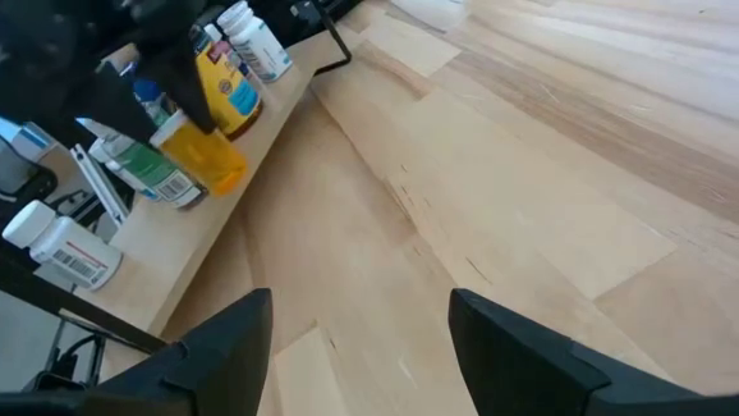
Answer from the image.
**Which way, left or right, should you tell someone standing in front of the camera and facing it to turn so the white bottle seen at 64,247 is straight ahead?**
Right

**To centre the round white cap seen at 36,216 in a zoomed-in view, which direction should the view window pan, right or left?**
Left

